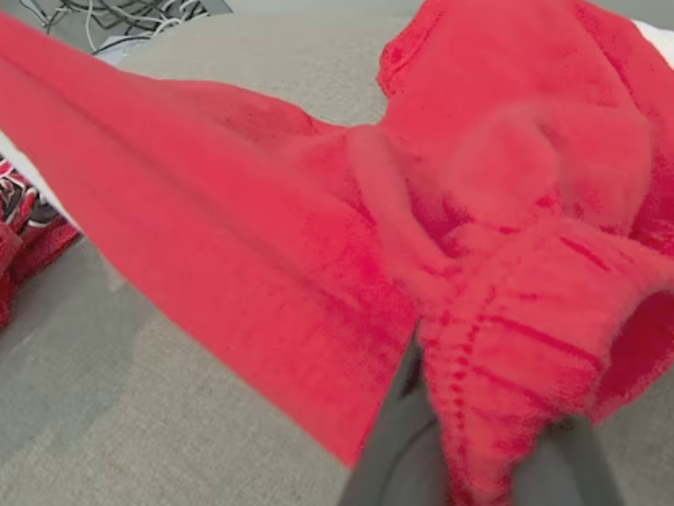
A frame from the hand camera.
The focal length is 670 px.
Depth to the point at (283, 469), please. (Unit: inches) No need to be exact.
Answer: 11 in
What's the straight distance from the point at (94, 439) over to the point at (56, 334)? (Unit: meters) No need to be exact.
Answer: 0.09 m
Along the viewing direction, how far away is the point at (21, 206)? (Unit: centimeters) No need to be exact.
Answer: 46 cm
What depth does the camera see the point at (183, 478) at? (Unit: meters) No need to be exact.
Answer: 0.31 m
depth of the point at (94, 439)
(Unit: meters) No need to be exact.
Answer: 0.36 m
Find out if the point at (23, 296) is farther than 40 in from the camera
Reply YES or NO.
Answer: NO
